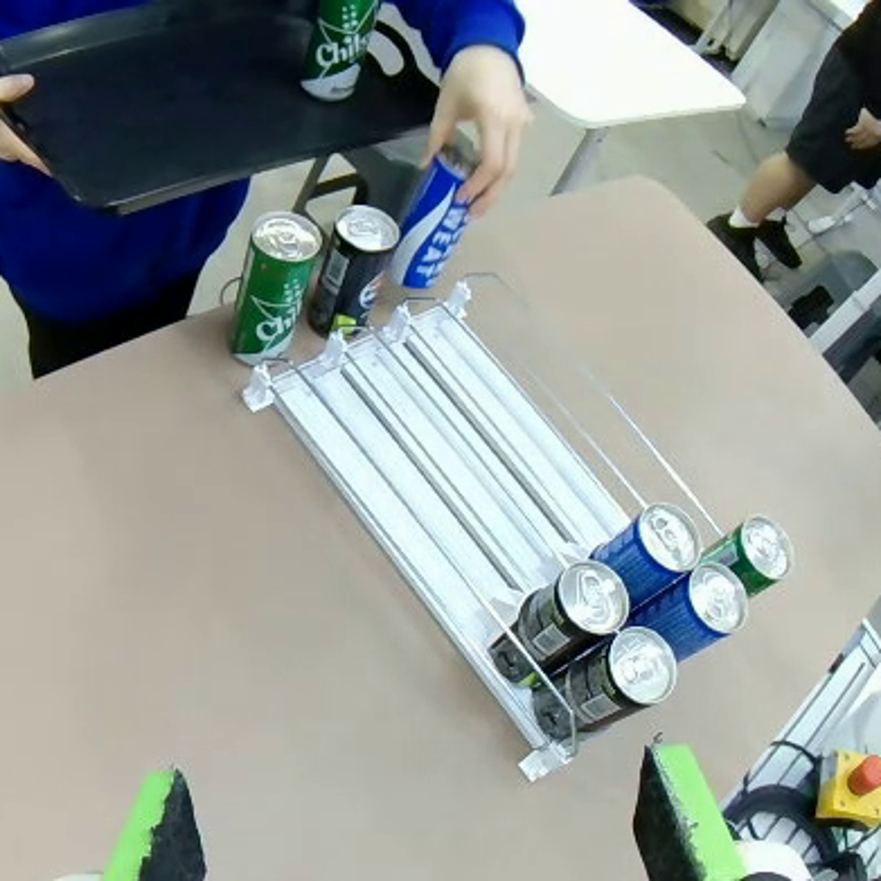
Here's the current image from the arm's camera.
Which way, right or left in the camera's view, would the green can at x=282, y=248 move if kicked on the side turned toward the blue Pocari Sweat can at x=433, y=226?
left
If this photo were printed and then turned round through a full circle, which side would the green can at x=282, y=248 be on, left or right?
left
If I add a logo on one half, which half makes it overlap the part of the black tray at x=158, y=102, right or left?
left
